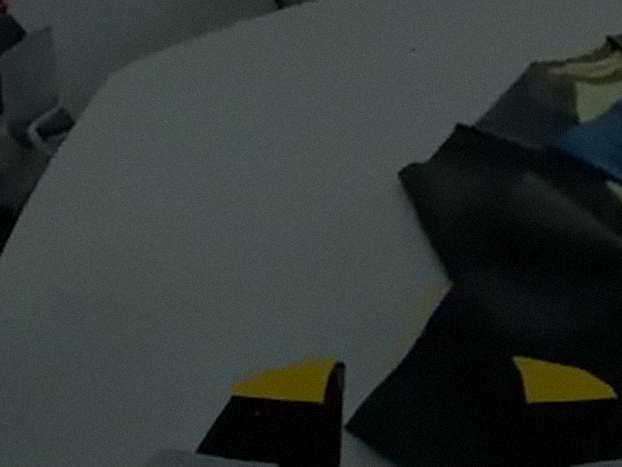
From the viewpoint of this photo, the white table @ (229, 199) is 11.5 inches away.
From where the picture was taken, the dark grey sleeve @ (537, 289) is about 6.0 inches away.
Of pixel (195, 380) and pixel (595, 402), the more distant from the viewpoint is pixel (195, 380).
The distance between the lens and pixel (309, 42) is 22.3 inches.
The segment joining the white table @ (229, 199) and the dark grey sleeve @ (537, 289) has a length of 8.2 inches.
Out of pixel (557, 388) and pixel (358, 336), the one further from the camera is pixel (358, 336).
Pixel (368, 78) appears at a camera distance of 15.6 inches.
